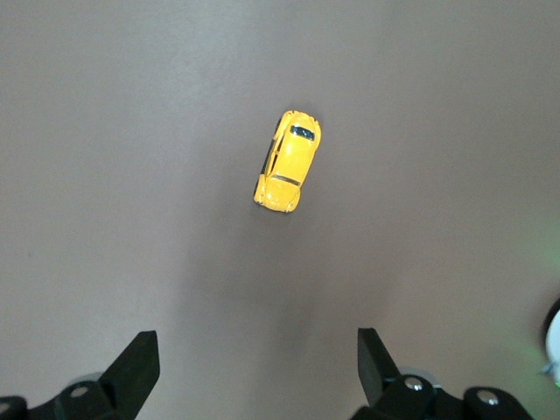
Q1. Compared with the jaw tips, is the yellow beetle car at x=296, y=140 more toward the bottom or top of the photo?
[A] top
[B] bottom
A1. A

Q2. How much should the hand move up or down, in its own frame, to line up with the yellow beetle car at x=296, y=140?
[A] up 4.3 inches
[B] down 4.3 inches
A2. A

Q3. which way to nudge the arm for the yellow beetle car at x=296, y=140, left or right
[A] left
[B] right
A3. B

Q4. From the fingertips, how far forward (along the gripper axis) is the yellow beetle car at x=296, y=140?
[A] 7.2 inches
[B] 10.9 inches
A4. A

